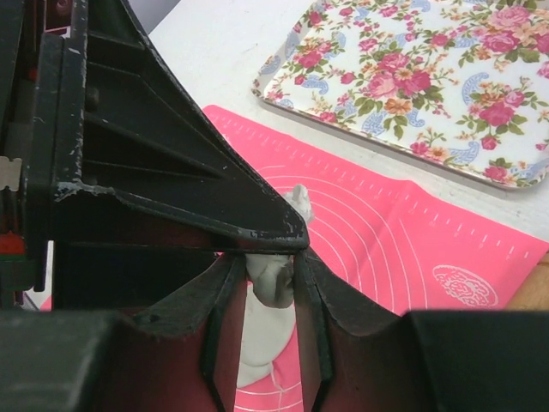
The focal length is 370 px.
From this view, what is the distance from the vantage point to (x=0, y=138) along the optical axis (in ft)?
0.294

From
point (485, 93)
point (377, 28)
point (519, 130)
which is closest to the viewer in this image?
point (519, 130)

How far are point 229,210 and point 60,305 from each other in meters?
0.078

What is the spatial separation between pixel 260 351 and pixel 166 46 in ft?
1.453

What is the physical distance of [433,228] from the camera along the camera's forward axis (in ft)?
0.979

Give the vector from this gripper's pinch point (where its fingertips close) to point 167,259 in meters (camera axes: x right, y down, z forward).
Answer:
(-0.045, 0.006, 0.015)

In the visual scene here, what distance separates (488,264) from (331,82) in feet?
0.775

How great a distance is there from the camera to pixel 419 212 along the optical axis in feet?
1.002

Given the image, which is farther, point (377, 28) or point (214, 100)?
point (214, 100)

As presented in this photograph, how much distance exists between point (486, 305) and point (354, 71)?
260mm

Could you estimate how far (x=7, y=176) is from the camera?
83 mm

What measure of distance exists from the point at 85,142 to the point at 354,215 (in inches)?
10.20

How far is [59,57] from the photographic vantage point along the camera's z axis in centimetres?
9.3

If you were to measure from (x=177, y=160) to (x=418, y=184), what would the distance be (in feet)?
0.856

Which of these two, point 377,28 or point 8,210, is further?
point 377,28

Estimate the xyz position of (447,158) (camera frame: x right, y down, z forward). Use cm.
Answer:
(14.9, -4.1, 31.9)

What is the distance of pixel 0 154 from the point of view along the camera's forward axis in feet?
0.291

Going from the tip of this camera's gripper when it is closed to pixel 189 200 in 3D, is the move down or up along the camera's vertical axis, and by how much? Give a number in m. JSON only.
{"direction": "up", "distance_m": 0.020}

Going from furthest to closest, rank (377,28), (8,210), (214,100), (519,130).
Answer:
1. (214,100)
2. (377,28)
3. (519,130)
4. (8,210)

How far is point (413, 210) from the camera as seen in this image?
0.305 metres

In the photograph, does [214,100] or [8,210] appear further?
[214,100]

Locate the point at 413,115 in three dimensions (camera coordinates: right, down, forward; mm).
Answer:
(130, -85, 348)

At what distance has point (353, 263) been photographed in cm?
30.6

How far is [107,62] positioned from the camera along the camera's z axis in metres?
0.118

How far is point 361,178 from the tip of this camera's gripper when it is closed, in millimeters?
211

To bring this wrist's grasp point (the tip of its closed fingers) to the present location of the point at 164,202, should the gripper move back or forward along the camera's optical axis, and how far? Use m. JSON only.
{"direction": "back", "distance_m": 0.043}

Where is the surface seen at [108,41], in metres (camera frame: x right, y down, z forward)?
(-0.051, -0.051, 0.114)
